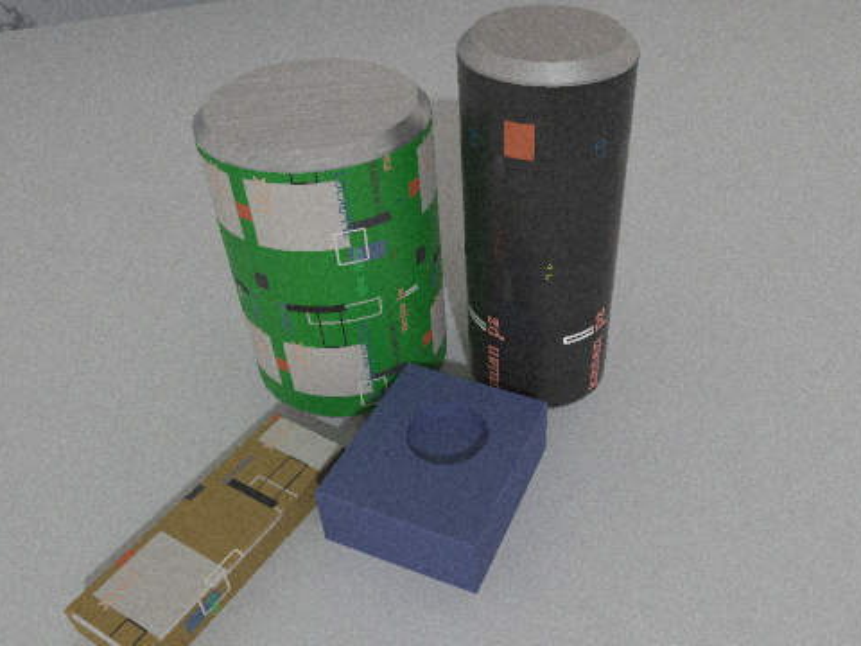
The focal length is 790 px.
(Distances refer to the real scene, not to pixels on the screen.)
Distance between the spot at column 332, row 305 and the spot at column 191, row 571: 8.9 cm
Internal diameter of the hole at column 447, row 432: 2.6 cm
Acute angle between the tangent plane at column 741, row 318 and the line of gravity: 90 deg
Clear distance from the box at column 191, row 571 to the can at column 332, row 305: 1.0 cm
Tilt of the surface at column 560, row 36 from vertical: 90 deg
